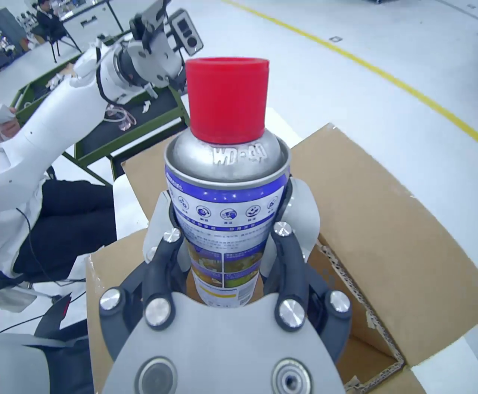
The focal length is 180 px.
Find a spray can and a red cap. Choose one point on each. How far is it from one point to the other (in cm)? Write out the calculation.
Spray can: at (228, 167), depth ≈ 7.1 cm
Red cap: at (226, 89), depth ≈ 6.2 cm
Difference in the image plane ≈ 2.6 cm
Depth difference = 7.1 - 6.2 = 0.9 cm
Total distance = sqrt(difference in the image plane^2 + depth difference^2) = sqrt(2.6^2 + 0.9^2) = 2.8 cm
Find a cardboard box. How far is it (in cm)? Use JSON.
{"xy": [409, 281], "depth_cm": 17.7}
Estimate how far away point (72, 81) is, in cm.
29.8
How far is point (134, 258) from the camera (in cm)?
27.2
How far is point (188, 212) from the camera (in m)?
0.084
